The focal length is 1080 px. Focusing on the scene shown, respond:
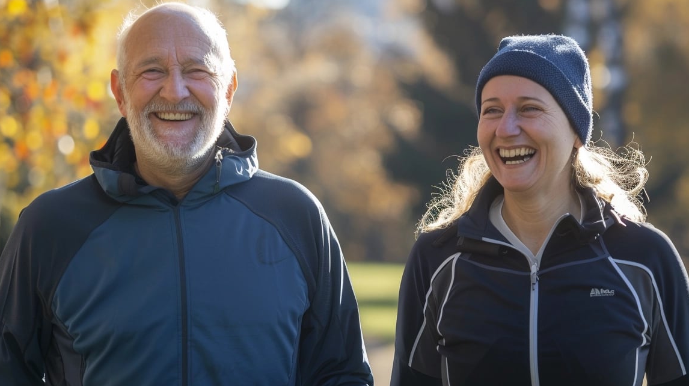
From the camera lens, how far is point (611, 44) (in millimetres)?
19563

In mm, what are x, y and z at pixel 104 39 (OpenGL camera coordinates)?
(-2028, 1293, -9143)

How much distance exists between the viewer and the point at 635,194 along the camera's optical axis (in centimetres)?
408

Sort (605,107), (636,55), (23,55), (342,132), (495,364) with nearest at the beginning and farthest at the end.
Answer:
(495,364) < (23,55) < (605,107) < (636,55) < (342,132)

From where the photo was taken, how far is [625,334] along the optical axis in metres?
3.45

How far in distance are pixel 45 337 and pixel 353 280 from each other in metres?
25.2

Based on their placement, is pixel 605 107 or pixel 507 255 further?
pixel 605 107

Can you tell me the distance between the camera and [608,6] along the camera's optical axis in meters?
19.6

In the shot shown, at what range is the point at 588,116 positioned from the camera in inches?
145

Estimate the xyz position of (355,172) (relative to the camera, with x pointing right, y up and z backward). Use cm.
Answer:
(44, 80, -4271)

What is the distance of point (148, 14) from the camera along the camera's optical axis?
3759mm

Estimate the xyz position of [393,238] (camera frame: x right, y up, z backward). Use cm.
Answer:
(193, -179, -4263)

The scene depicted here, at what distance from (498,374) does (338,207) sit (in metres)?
39.7

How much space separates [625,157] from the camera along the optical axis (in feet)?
14.6

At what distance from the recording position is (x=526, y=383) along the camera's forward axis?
343cm

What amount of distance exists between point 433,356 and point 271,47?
4600 centimetres

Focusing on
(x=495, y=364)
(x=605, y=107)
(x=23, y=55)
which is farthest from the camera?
(x=605, y=107)

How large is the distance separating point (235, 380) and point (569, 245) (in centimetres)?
118

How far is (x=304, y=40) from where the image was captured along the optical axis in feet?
175

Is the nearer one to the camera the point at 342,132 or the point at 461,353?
the point at 461,353

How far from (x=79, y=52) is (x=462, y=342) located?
602 centimetres

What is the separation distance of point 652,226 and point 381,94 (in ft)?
132

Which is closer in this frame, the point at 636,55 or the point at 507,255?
the point at 507,255
